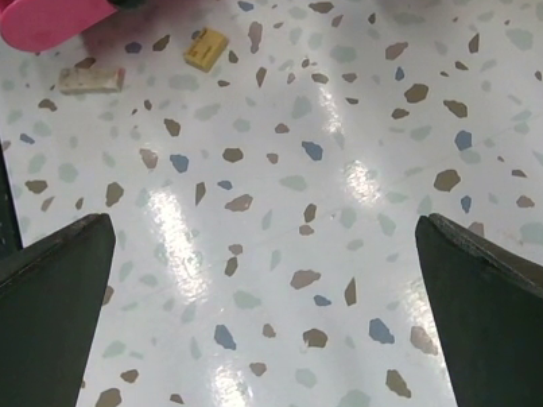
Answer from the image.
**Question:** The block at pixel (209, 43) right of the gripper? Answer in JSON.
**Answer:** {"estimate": false}

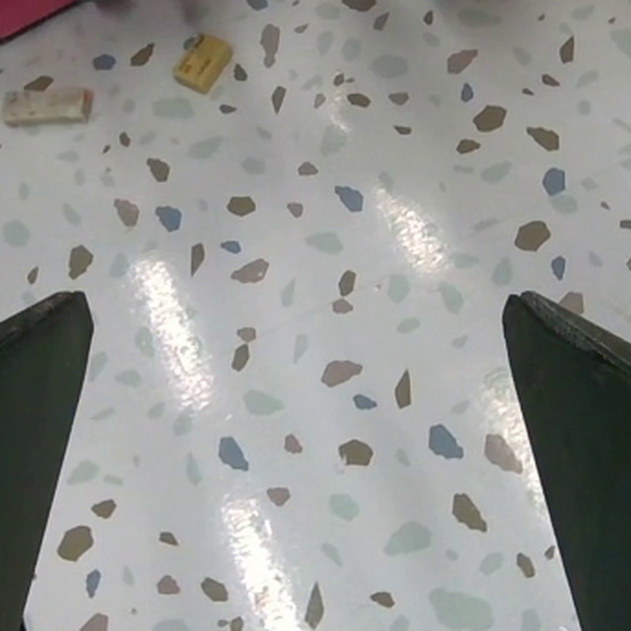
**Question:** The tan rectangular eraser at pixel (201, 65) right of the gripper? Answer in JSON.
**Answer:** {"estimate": false}

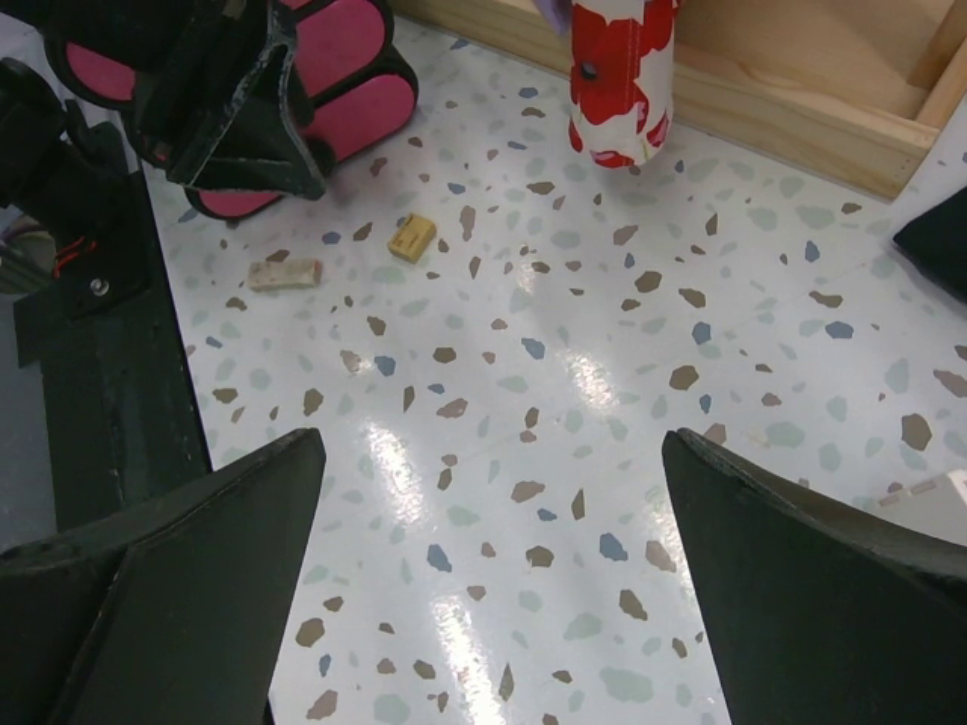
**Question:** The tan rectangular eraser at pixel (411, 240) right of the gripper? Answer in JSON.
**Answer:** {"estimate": false}

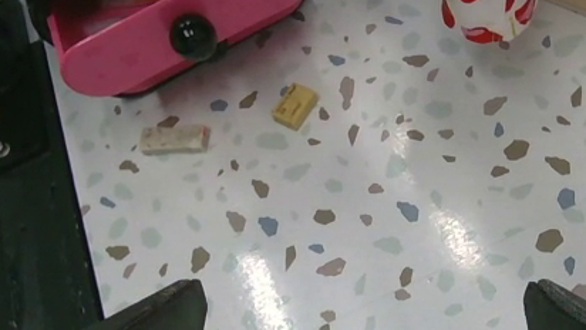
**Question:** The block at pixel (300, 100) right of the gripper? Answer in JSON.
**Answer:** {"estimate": false}

